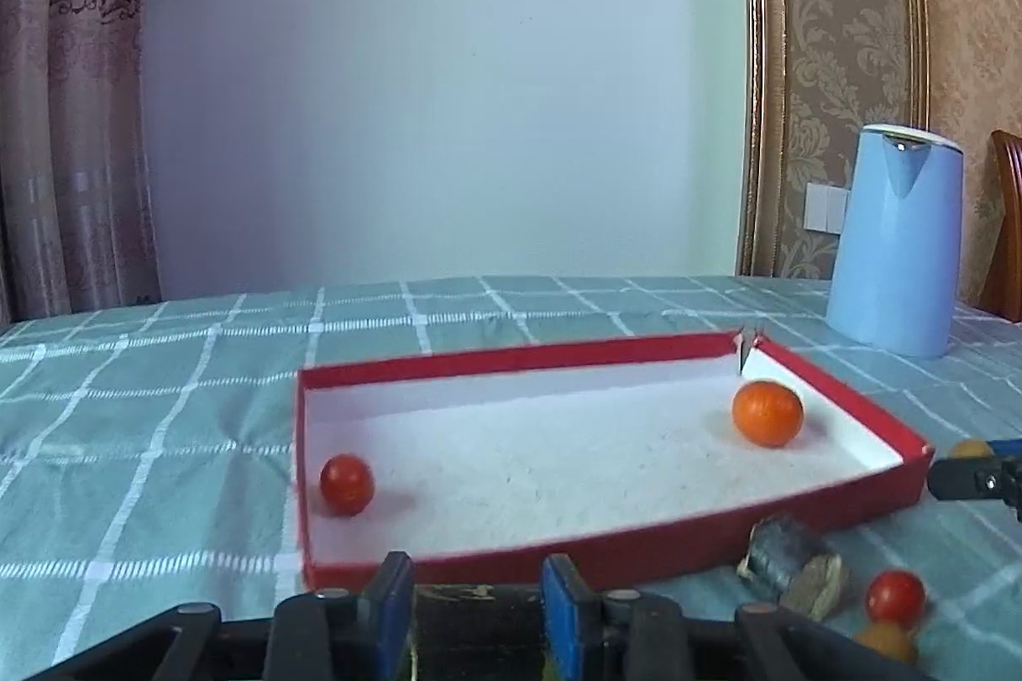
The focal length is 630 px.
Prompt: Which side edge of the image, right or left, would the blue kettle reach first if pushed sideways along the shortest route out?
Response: Right

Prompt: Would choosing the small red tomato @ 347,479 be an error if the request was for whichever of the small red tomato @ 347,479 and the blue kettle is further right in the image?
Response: Yes

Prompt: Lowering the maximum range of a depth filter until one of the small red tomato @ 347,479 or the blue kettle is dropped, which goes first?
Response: The blue kettle

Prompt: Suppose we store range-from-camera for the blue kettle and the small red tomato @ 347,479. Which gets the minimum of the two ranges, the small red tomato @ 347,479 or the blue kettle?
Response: The small red tomato

